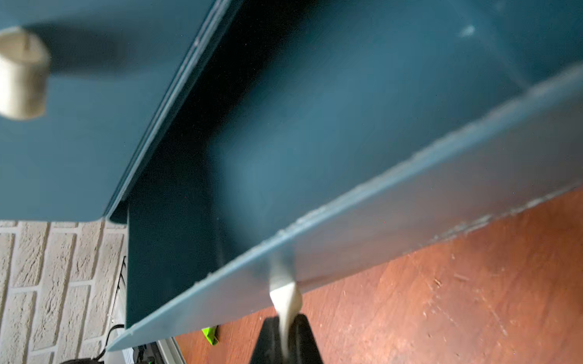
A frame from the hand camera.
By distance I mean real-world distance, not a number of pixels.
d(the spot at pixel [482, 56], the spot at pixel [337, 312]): 17.4cm
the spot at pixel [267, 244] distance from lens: 6.0cm
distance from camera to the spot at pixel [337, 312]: 19.8cm
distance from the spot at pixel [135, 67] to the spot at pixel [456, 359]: 19.7cm
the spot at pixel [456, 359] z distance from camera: 14.2cm
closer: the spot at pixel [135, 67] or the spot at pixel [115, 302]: the spot at pixel [135, 67]
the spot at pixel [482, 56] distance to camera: 10.9cm
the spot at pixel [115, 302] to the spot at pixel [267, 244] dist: 77.3cm
